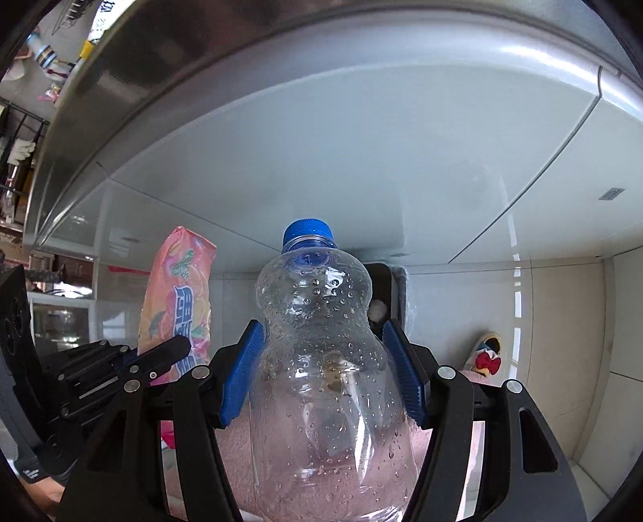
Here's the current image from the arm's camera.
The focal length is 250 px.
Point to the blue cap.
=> x=308, y=233
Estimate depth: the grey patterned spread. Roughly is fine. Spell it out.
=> Not found
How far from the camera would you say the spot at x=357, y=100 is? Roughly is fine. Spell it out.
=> Four inches
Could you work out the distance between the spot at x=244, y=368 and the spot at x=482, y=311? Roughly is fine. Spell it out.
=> Thirty-one inches
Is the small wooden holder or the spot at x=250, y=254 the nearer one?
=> Not in the image
